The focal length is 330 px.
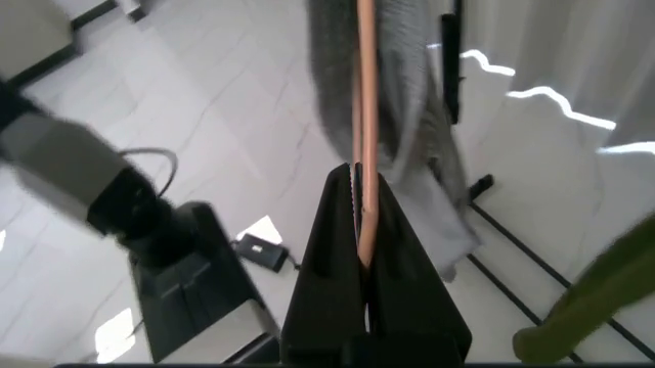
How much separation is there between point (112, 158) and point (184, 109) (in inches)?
71.33

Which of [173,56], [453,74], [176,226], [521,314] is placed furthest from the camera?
[173,56]

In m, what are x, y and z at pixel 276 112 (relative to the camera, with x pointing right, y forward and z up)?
(-0.265, 1.791, 0.387)

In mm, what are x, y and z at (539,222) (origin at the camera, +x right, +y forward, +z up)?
(728, 1111, -130)

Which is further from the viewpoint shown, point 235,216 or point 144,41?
point 144,41

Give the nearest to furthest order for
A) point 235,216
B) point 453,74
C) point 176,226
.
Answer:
point 176,226
point 453,74
point 235,216

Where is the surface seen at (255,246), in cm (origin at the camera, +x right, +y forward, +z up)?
(-28.1, 131.8, -25.0)

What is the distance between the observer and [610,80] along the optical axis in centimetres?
110.8

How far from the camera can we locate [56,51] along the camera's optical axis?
282.5cm

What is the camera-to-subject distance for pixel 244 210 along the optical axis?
1.469m

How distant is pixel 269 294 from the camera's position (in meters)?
1.220

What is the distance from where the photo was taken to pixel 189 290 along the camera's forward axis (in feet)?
1.498

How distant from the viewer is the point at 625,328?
2.935 ft

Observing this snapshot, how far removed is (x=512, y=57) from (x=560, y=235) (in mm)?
782

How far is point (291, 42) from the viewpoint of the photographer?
7.054 ft

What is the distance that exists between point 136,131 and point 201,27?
1125mm

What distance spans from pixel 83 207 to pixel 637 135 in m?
1.533

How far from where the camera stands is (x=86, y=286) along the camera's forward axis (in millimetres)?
1471

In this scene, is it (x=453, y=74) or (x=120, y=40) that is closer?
(x=453, y=74)

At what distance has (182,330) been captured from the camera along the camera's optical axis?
1.397 ft

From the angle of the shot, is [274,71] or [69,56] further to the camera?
[69,56]

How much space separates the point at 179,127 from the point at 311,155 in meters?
0.910

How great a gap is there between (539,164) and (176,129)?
184.2cm
